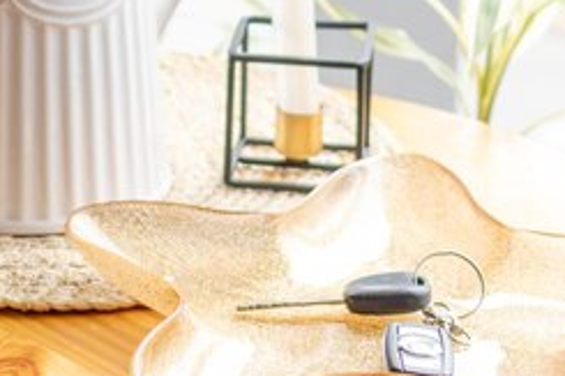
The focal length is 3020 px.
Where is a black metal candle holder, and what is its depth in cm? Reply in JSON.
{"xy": [264, 146], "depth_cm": 148.3}
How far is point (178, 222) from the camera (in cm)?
135.3
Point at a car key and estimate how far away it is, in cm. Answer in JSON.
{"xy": [365, 296], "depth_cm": 129.6}
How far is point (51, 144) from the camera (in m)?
1.375
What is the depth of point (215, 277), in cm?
133.3
